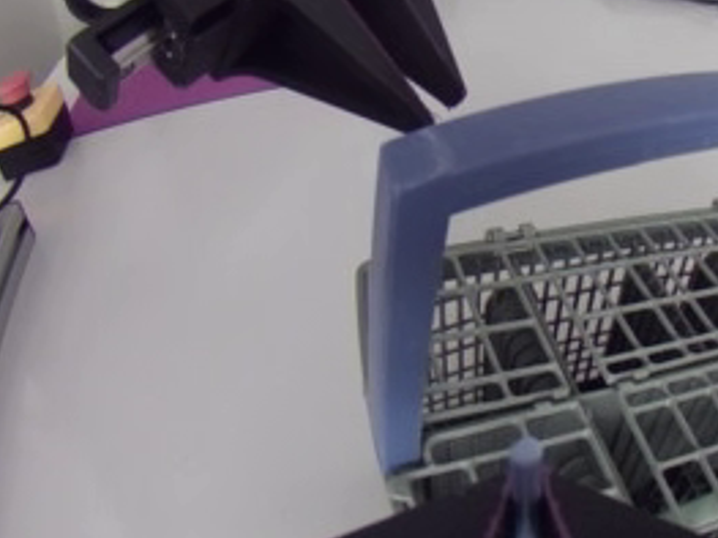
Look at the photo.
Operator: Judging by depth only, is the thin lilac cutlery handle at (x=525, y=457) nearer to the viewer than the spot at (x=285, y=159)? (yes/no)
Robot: yes
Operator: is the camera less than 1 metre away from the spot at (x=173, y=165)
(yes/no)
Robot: yes
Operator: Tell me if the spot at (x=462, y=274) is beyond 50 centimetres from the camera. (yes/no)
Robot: no
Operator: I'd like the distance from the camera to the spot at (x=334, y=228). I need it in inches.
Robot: The spot at (x=334, y=228) lies at roughly 17 inches from the camera.
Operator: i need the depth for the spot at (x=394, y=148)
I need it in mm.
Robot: The spot at (x=394, y=148) appears at a camera distance of 110 millimetres.
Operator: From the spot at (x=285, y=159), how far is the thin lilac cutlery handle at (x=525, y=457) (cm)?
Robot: The direct distance between the spot at (x=285, y=159) and the thin lilac cutlery handle at (x=525, y=457) works out to 43 centimetres.
